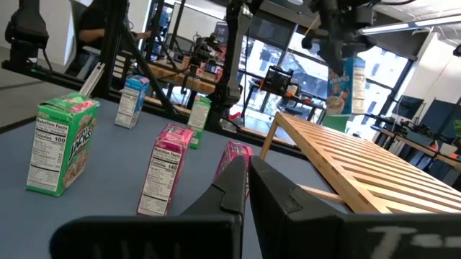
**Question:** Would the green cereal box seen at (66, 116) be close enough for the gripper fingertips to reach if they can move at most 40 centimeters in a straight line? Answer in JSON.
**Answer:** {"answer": true}

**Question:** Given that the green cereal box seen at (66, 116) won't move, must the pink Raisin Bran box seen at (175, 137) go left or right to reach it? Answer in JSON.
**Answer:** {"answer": "left"}

